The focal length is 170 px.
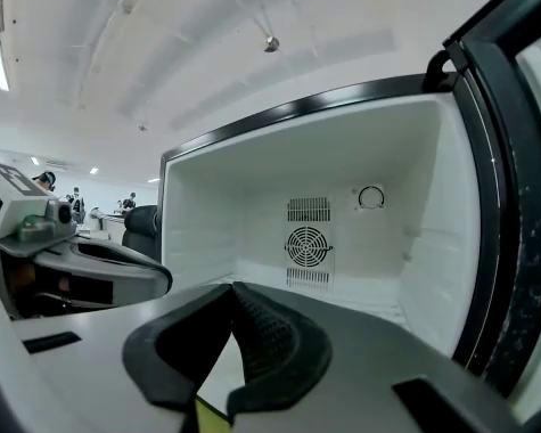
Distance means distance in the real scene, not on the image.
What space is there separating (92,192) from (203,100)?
3.758m

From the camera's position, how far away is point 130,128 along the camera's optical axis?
2842 millimetres

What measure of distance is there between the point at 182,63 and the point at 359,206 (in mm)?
3368

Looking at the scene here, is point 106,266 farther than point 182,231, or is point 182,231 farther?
point 182,231

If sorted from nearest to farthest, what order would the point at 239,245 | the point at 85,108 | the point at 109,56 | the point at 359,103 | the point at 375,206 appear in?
the point at 359,103, the point at 375,206, the point at 239,245, the point at 109,56, the point at 85,108

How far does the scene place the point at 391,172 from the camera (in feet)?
0.906

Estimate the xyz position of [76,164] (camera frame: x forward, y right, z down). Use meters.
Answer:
(2.469, -4.759, -1.195)

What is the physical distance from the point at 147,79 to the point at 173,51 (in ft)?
2.729

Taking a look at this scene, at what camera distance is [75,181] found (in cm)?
256.2

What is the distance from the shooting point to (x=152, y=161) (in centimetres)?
364.9

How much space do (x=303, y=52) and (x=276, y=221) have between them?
9.929ft

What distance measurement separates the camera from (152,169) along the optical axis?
3.758 m

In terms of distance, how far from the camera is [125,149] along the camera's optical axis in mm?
3069

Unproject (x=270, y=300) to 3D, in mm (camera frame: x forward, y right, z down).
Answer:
(87, 1, 44)

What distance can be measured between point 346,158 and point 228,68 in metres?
3.197

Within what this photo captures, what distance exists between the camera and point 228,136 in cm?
19.6

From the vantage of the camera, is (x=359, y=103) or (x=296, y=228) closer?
(x=359, y=103)

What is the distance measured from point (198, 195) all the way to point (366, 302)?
391mm

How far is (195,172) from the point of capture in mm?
292

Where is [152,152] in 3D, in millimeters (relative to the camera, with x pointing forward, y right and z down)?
(3487, -2974, -1622)

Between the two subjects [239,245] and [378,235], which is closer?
[378,235]

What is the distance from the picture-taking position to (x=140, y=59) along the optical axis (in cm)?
159.7

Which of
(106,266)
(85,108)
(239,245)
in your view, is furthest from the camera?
(85,108)
